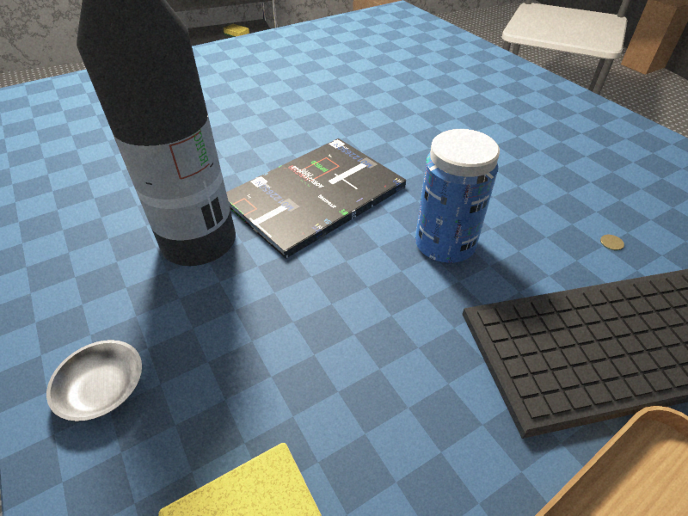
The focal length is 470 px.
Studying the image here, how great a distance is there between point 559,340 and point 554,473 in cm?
11.8

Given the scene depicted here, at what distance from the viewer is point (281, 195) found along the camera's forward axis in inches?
23.17

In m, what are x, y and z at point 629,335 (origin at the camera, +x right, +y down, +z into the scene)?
(0.269, 0.073, 0.437)

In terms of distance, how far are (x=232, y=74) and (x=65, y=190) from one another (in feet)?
1.25

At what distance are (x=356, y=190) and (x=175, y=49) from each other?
0.28 metres

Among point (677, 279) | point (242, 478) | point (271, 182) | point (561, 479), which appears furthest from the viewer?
point (271, 182)

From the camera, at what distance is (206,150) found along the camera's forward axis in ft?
1.47

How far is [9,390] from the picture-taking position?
0.42m

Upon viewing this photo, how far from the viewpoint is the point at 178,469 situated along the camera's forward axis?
1.211ft

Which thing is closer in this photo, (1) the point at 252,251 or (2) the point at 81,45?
(2) the point at 81,45

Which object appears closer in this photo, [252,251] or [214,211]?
[214,211]

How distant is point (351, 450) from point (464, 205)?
24.9 cm

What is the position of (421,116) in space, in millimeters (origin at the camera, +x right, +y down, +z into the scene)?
(125, -227, 748)

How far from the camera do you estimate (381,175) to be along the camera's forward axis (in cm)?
61.6

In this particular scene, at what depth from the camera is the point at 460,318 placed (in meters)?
0.47

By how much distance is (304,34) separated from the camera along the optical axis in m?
0.99

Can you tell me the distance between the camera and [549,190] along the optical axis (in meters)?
0.61
